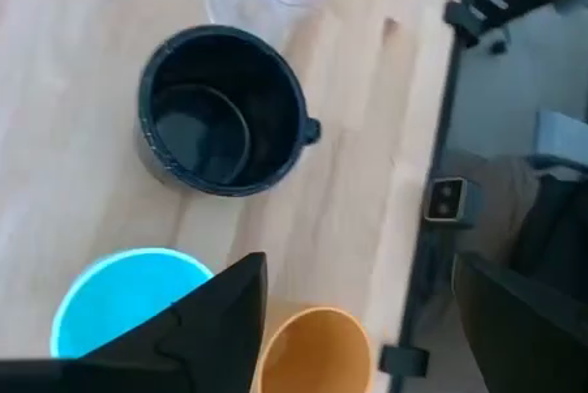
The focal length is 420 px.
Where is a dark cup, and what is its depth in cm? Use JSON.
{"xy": [230, 128], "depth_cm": 34.2}
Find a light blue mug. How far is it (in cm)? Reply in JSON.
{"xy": [142, 278], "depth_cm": 25.4}
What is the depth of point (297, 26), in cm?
38.2
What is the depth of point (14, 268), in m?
0.26
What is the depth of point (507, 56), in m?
1.62
